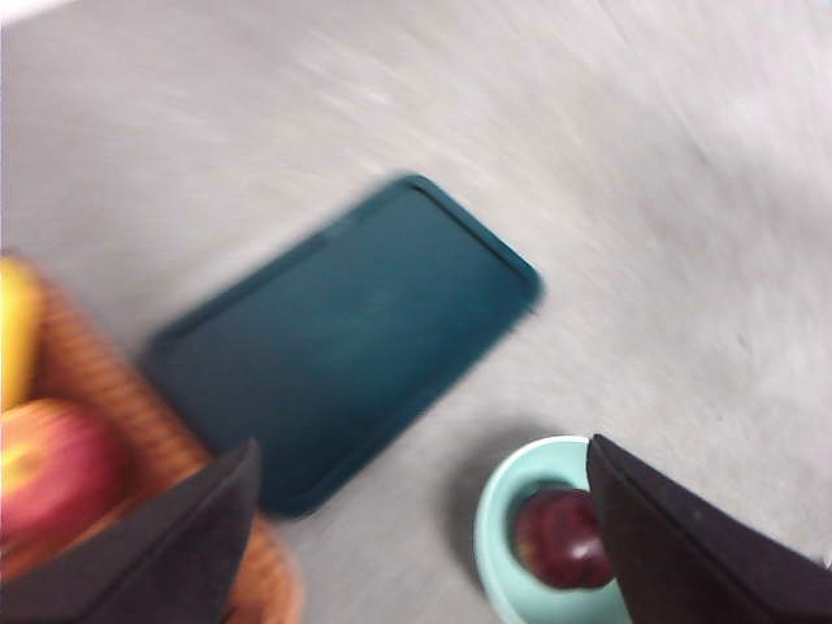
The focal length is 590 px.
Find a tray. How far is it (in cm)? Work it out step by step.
Location: (343, 338)
Endpoints: (208, 447), (469, 214)
Size in pixels = sqrt((469 - 208)^2 + (447 - 214)^2) = 350 px
Actual size: about 26.7 cm
Depth = focal length * actual size / size in pixels = 590 * 26.7 / 350 = 45.0 cm
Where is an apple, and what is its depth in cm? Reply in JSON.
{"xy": [52, 469], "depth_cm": 29.1}
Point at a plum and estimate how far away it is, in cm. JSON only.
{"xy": [563, 541], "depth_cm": 32.2}
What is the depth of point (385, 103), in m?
0.551
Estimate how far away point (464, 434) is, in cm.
40.5
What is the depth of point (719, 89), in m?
0.621
